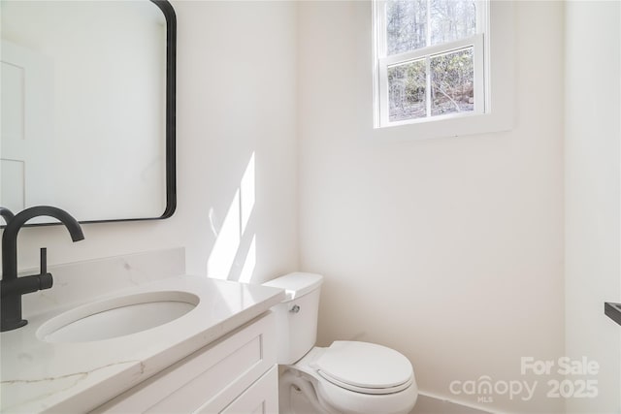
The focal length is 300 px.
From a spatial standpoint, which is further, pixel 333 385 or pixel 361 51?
pixel 361 51

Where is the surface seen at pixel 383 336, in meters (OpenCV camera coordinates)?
(0.40, 0.71, 1.65)

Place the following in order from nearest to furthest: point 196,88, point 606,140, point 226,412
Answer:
point 226,412 → point 606,140 → point 196,88

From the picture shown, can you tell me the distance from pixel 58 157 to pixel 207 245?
0.58 m

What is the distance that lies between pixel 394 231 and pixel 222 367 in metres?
1.14

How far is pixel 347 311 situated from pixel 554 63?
154 centimetres

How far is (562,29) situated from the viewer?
1.27 metres

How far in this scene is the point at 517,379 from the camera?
1.37m

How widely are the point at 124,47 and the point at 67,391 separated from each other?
0.98 m

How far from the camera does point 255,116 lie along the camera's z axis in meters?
1.53

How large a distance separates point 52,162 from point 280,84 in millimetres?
1212

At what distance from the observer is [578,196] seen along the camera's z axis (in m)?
1.12

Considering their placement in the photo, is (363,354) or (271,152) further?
(271,152)

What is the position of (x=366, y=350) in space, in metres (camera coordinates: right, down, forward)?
(0.26, 0.67, 1.42)

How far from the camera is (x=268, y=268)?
1609 mm

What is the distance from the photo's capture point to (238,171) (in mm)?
1414

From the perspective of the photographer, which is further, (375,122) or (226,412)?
(375,122)

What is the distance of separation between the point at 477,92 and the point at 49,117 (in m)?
1.68

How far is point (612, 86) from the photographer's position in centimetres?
87

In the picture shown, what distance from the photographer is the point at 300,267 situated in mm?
1888

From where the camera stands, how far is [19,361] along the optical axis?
0.51 m

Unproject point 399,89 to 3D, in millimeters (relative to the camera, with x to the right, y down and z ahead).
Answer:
(491, -649, 1673)

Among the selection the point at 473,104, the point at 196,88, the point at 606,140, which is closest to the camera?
the point at 606,140
